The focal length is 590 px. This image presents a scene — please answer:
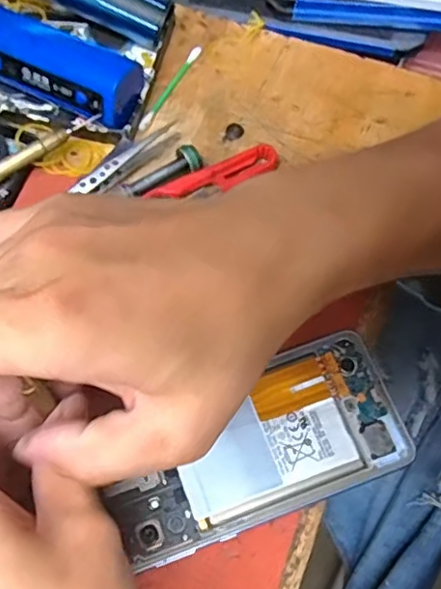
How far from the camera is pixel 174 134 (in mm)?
369

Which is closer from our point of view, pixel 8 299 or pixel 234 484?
pixel 8 299

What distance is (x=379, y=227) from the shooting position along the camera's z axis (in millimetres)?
220

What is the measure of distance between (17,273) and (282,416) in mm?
154

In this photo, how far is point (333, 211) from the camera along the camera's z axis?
0.721 ft

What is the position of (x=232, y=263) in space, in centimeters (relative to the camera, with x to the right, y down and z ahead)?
(0.4, -1.0, 19.6)

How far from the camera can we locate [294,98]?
38.0cm

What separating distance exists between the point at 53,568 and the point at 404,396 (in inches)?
12.18

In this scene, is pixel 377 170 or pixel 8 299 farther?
pixel 377 170

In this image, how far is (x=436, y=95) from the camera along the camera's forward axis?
37.8 centimetres

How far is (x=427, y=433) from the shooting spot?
42.2cm

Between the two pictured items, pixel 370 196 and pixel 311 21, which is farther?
pixel 311 21

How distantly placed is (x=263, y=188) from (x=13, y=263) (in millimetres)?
94

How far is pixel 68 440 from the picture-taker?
0.199 metres

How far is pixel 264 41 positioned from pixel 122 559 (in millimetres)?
328

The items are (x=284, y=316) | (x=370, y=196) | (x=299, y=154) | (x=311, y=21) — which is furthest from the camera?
(x=311, y=21)

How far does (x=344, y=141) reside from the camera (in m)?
0.369

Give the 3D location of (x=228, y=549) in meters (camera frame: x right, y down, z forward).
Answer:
(0.004, 0.119, 0.266)

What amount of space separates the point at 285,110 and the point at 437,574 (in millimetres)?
319

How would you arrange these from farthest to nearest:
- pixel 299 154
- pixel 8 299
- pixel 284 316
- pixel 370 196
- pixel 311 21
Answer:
pixel 311 21
pixel 299 154
pixel 370 196
pixel 284 316
pixel 8 299

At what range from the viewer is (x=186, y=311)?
0.186 m

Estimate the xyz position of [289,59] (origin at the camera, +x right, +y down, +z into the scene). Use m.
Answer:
(0.043, -0.148, 0.391)

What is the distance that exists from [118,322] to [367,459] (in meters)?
0.160
